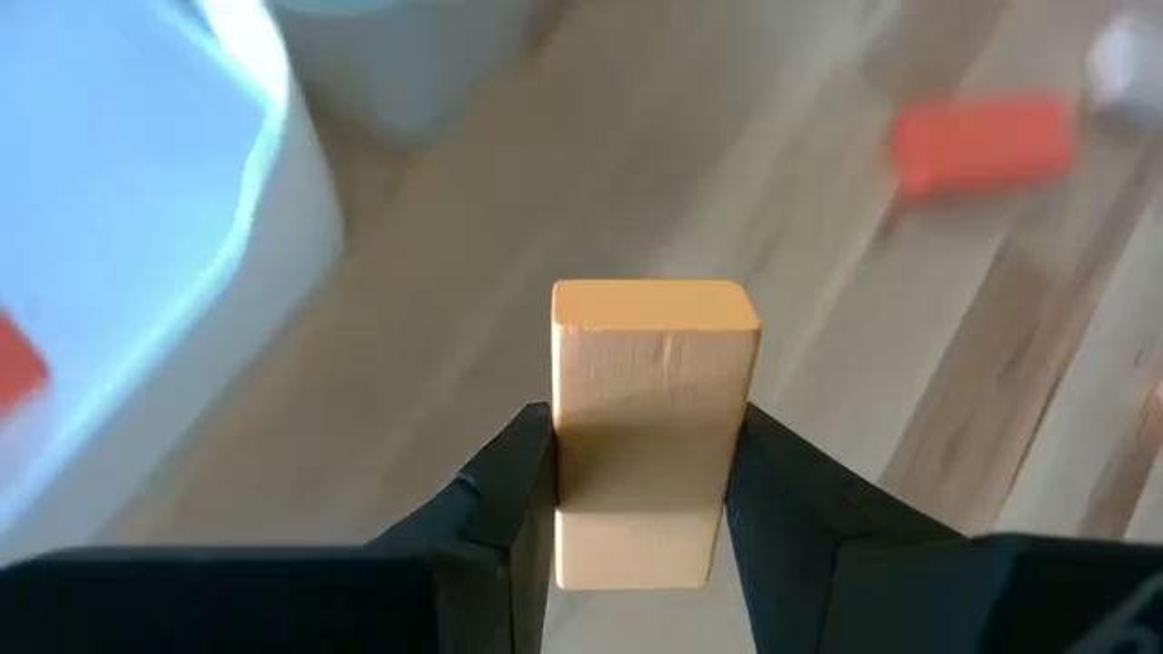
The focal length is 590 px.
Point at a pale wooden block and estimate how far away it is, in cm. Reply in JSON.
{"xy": [656, 338], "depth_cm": 8.4}
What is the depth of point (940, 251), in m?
0.211
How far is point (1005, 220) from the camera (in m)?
0.216
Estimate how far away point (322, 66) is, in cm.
15.5
